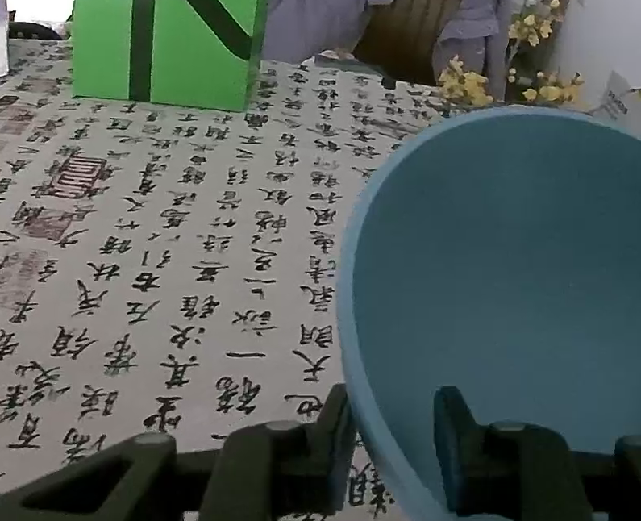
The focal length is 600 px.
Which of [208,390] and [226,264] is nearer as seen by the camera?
[208,390]

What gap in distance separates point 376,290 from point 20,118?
1.560 ft

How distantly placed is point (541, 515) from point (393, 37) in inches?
46.27

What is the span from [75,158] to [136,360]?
0.224 m

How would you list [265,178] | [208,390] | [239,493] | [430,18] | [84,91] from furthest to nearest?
1. [430,18]
2. [84,91]
3. [265,178]
4. [208,390]
5. [239,493]

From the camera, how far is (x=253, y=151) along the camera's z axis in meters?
0.507

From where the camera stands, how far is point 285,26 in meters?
1.122

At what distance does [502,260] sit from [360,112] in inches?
16.60

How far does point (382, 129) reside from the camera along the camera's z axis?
22.53 inches

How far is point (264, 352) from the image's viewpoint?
13.26 inches

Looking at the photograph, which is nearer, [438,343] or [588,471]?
[588,471]

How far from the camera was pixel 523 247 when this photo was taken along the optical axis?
0.203 metres

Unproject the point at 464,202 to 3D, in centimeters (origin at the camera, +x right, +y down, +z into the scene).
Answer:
(4.6, -1.9, 18.8)

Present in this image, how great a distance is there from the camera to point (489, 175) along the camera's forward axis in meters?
0.189

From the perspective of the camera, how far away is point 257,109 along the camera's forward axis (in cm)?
57.2

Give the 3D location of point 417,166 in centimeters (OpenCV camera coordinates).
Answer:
(2.7, -2.7, 16.8)

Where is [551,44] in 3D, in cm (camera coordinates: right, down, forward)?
(82.5, -79.2, 198.5)

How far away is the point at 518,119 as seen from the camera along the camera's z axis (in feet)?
0.599

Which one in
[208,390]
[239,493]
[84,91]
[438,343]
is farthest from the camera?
[84,91]

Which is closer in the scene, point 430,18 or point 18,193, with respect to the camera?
point 18,193

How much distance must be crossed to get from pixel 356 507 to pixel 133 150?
1.138ft

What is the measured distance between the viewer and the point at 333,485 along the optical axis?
99 millimetres

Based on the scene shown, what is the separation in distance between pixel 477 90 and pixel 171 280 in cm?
33.0
